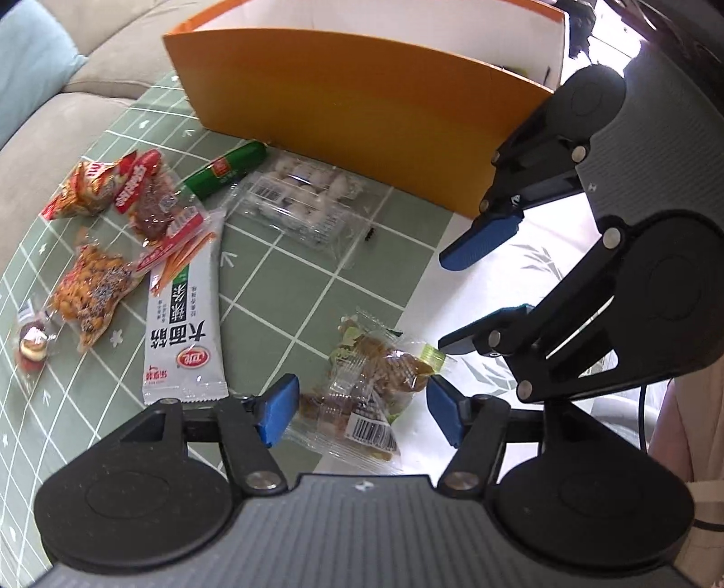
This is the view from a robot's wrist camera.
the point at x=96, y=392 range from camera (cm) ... 19
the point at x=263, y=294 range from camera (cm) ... 21
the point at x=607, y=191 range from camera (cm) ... 8
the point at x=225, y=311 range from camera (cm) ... 20
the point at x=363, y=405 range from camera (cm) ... 13
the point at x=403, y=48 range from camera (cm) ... 14
